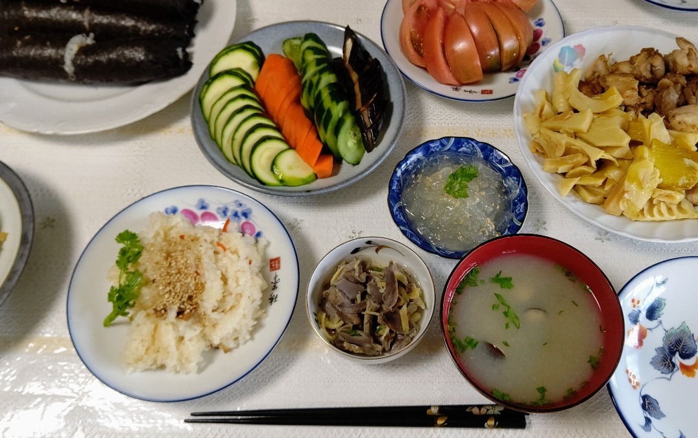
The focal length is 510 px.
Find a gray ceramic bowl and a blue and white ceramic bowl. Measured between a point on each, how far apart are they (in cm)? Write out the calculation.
Gray ceramic bowl: at (346, 170), depth ≈ 37.4 cm
Blue and white ceramic bowl: at (468, 154), depth ≈ 36.3 cm
Difference across the image ≈ 8.8 cm
Depth difference = 37.4 − 36.3 = 1.1 cm
Distance = √(difference across the image² + depth difference²) = √(8.8² + 1.1²) = 8.9 cm
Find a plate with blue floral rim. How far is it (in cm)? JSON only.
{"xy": [216, 361], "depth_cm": 31.8}
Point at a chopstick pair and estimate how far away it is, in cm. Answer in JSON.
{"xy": [377, 416], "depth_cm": 30.9}
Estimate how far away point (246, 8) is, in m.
0.482
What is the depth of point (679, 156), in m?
0.341
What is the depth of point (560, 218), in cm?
37.1
